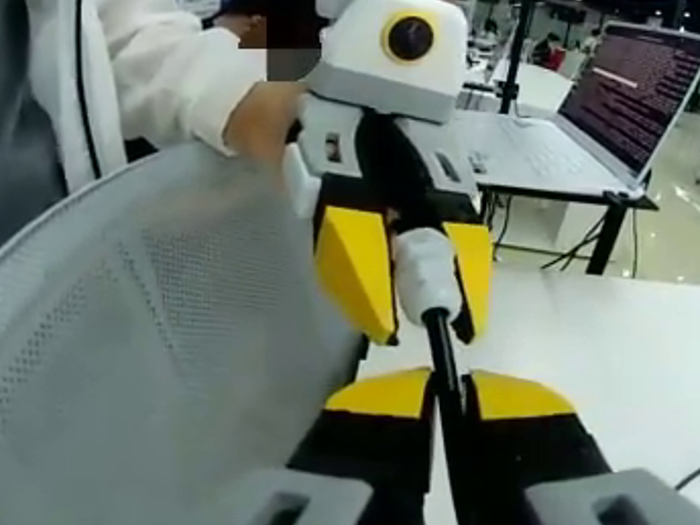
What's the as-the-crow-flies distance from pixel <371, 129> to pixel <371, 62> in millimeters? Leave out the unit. 31
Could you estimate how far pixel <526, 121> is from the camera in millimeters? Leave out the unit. 735
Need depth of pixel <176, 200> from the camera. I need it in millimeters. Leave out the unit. 259
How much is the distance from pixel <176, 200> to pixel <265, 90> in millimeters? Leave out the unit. 92
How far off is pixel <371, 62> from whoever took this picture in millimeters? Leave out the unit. 179
